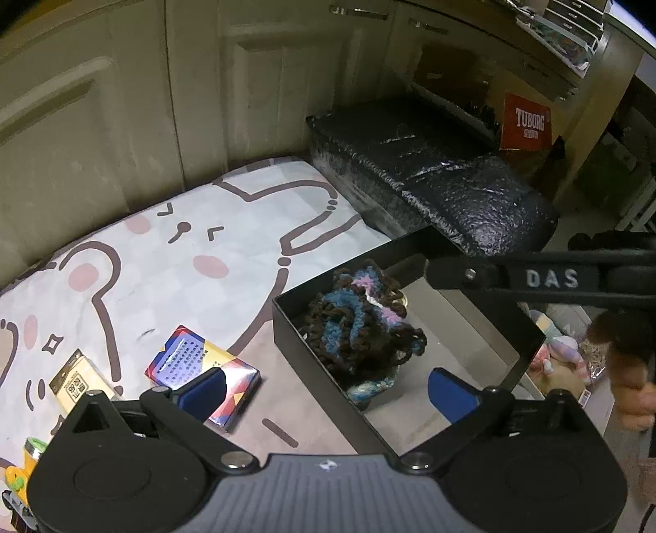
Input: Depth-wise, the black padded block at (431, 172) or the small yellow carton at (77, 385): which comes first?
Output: small yellow carton
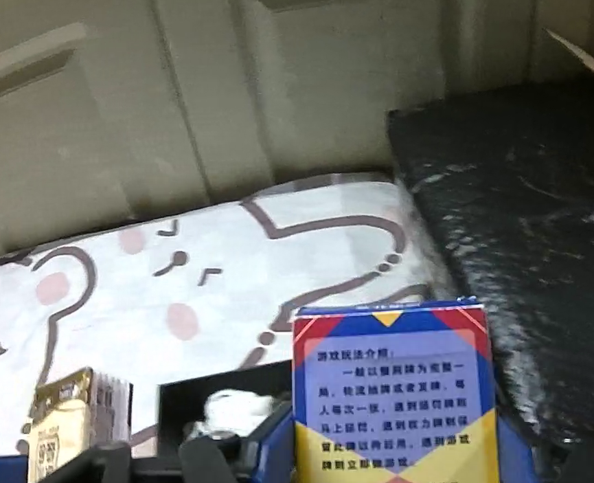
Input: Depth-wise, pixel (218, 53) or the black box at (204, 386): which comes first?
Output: black box at (204, 386)
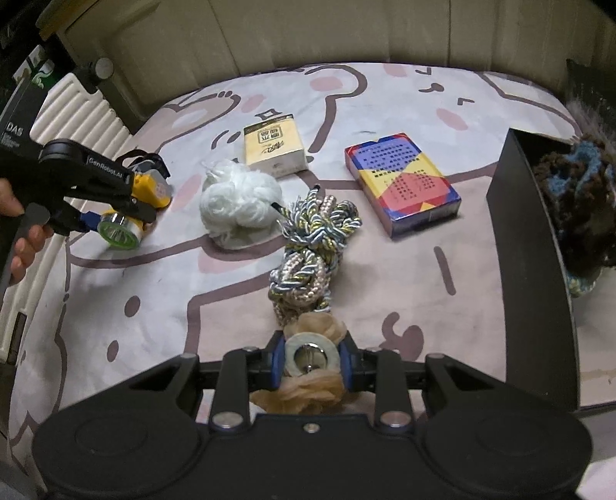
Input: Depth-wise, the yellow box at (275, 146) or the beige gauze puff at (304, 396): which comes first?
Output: beige gauze puff
